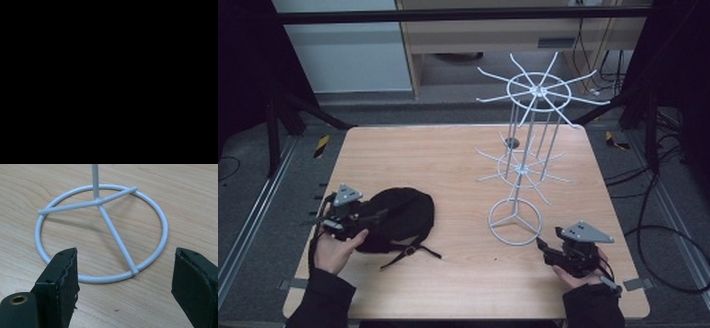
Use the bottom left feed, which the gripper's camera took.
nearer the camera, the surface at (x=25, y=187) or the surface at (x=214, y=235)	The surface at (x=214, y=235).
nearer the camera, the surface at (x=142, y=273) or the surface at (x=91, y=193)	The surface at (x=142, y=273).
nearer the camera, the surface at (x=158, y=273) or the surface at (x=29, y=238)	The surface at (x=158, y=273).
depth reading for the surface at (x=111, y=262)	18.2 cm.
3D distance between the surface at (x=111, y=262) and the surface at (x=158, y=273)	4.2 cm.
